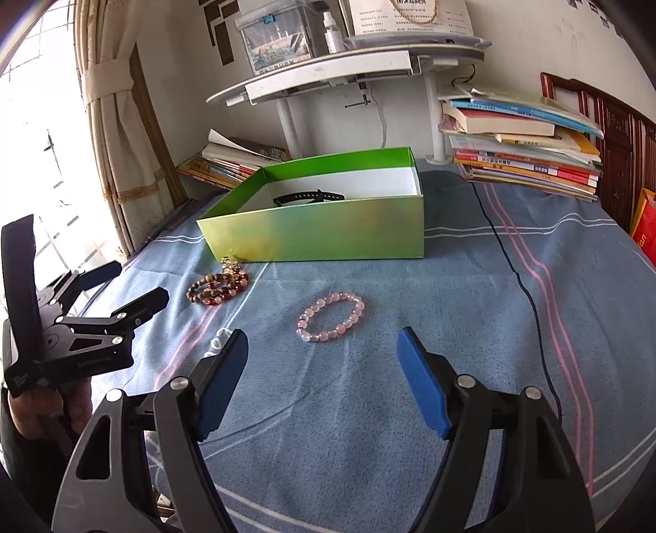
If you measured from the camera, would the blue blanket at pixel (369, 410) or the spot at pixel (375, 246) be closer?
The blue blanket at pixel (369, 410).
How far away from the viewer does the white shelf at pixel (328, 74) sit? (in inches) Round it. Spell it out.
Eleven inches.
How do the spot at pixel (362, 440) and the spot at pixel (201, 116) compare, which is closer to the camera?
The spot at pixel (362, 440).
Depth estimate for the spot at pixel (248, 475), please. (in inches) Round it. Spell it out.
Five inches.
